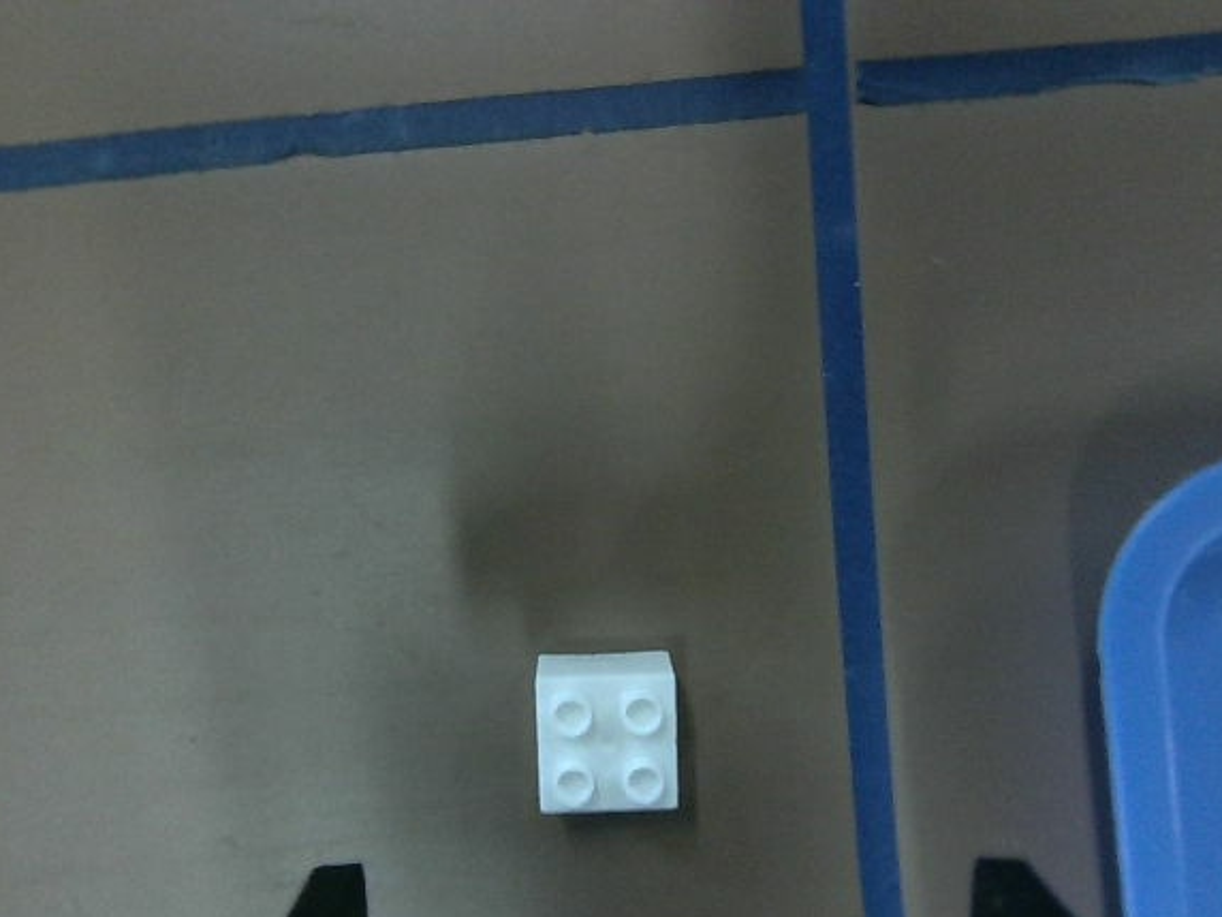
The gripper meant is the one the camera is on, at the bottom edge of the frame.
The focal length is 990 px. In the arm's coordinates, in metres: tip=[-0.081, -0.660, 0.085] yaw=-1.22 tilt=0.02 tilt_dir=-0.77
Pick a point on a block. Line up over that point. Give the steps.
Block: at (609, 732)
Going straight down, the gripper lands at: (647, 738)
Offset right in the image ≈ -0.008 m
Offset up in the image ≈ 0.001 m
Image right, in the arm's axes = (cos(yaw), sin(yaw)) = (cos(-1.22), sin(-1.22)) = (0.344, -0.939)
Image up, in the arm's axes = (-sin(yaw), cos(yaw)) = (0.939, 0.344)
Move = offset right × image right + offset up × image up = -0.008 × (0.344, -0.939) + 0.001 × (0.939, 0.344) = (-0.002, 0.008) m
Goal = tip + move = (-0.081, -0.660) + (-0.002, 0.008) = (-0.083, -0.652) m
Distance to move = √((-0.002)² + 0.008²) = 0.008 m
Lined up before moving (within 0.02 m)? 0.008 < 0.02, so yes
